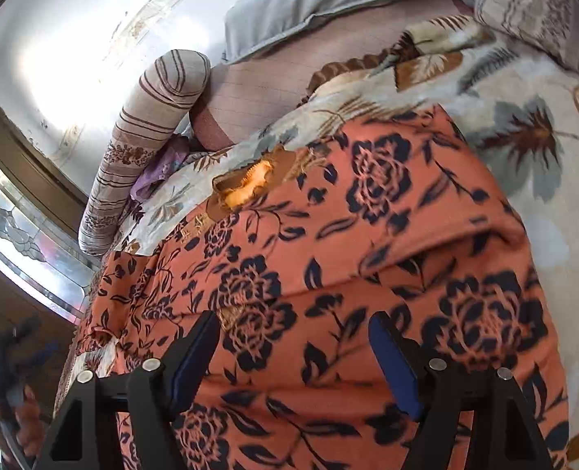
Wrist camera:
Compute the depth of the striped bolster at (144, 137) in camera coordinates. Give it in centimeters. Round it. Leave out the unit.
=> 47
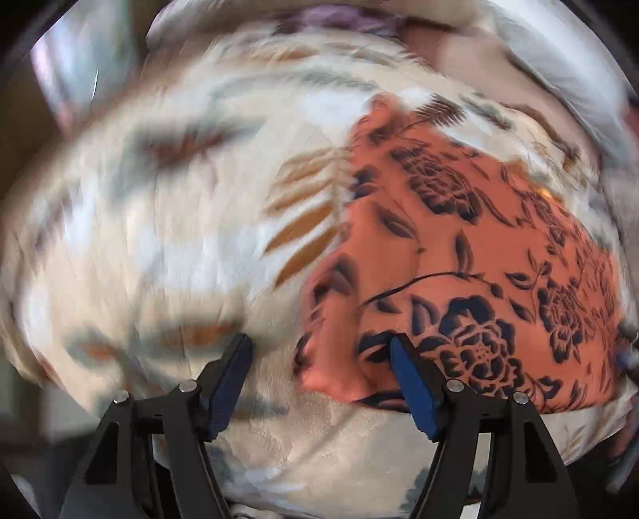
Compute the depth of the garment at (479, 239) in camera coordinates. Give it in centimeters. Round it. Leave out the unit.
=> 14
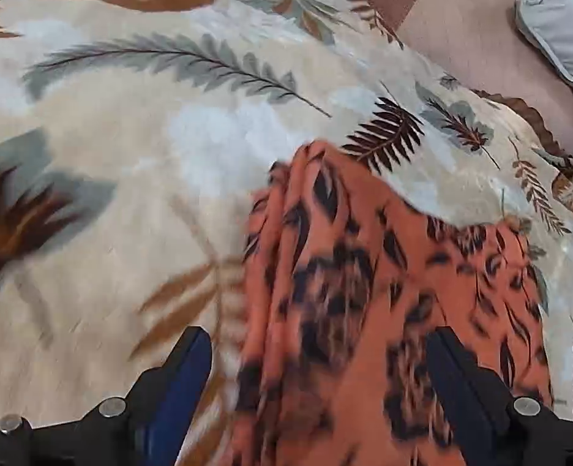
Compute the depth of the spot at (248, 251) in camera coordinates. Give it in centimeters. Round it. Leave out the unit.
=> 21
